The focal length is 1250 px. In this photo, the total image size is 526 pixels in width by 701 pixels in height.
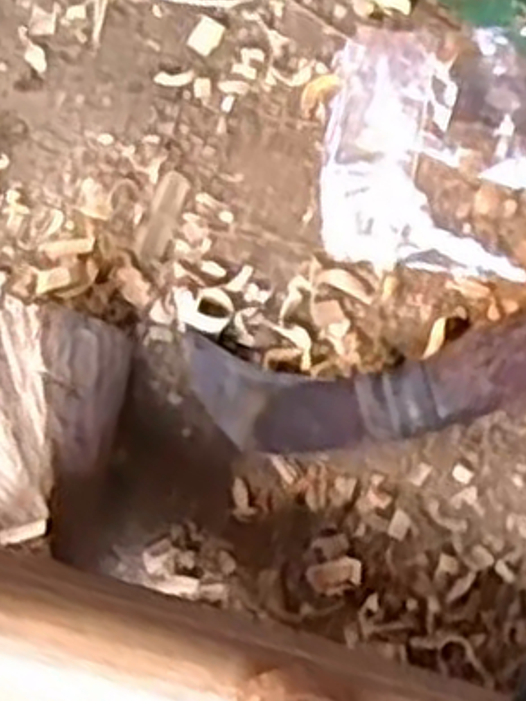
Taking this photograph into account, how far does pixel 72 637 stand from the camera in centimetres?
48.4

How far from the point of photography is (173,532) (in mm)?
589

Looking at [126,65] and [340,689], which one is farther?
[126,65]

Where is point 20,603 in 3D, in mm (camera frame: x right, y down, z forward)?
(-92, 96, 485)

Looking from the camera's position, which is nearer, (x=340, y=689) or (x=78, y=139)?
(x=340, y=689)

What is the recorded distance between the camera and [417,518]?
0.584 metres

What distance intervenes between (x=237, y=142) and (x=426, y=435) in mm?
184

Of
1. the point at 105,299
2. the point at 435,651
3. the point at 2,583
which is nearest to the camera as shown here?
the point at 2,583

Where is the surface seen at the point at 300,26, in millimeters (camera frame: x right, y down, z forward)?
(21, -178, 678)

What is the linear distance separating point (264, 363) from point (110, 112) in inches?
6.38

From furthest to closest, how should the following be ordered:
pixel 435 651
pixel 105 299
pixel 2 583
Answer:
pixel 105 299 → pixel 435 651 → pixel 2 583

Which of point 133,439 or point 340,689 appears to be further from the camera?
point 133,439

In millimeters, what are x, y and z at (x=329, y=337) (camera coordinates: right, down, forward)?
(33, -7, 619)

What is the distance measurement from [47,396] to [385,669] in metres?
0.187

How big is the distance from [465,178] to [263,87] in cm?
12.0

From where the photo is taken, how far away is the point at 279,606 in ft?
1.868

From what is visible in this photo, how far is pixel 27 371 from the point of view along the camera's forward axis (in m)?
0.564

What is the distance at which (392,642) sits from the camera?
565mm

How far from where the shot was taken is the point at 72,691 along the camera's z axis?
49.6 cm

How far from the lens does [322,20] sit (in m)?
0.679

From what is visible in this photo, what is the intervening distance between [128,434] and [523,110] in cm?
25.3

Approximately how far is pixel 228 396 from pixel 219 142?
14.0 cm

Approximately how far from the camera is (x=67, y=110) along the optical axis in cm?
65.9
